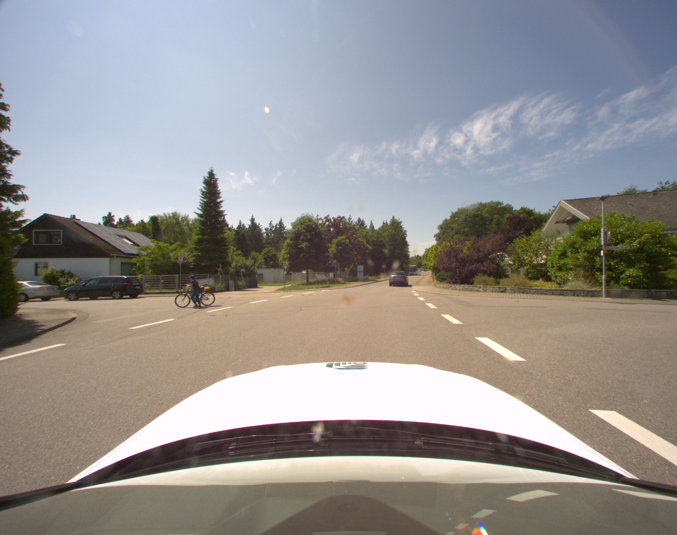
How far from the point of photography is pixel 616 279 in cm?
1400

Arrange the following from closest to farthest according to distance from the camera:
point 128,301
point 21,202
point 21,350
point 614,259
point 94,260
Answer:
point 21,350, point 21,202, point 614,259, point 128,301, point 94,260

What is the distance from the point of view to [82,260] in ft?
76.7

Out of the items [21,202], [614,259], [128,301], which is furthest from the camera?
[128,301]

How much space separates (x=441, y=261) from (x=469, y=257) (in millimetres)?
2628

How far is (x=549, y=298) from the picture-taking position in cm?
1313

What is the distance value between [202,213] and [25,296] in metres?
19.5

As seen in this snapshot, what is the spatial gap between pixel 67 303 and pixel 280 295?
1288 centimetres

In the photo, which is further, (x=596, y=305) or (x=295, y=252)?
(x=295, y=252)

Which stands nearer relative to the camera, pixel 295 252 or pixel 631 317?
pixel 631 317

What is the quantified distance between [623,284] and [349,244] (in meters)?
29.7

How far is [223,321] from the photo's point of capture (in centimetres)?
823

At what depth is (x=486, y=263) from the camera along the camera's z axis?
19358 millimetres

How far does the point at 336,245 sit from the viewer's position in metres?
39.0

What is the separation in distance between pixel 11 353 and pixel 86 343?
118 cm

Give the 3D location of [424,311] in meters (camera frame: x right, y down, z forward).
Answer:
(2.88, 1.61, 9.05)

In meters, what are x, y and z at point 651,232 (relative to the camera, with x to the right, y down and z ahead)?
(16.51, -1.80, 13.59)

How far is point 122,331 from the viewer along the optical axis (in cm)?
714

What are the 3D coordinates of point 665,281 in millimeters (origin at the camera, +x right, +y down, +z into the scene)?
(16303, 761, 12818)

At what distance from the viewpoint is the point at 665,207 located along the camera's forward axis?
17.9 m

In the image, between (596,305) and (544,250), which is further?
(544,250)

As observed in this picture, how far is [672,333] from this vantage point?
18.7ft

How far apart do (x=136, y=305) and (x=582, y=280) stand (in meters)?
25.0
